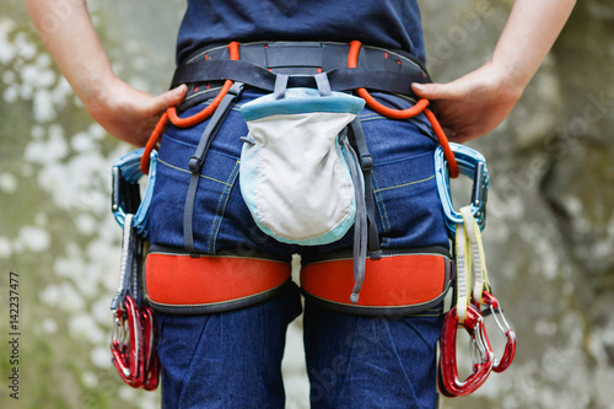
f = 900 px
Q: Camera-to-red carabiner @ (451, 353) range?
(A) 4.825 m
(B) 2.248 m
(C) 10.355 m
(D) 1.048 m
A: (D)
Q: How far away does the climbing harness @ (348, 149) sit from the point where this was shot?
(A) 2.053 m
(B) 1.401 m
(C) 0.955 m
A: (C)
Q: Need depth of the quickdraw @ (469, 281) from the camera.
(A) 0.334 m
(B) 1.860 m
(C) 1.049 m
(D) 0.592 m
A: (C)
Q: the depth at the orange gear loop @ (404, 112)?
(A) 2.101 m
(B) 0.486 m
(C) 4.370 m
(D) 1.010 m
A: (D)
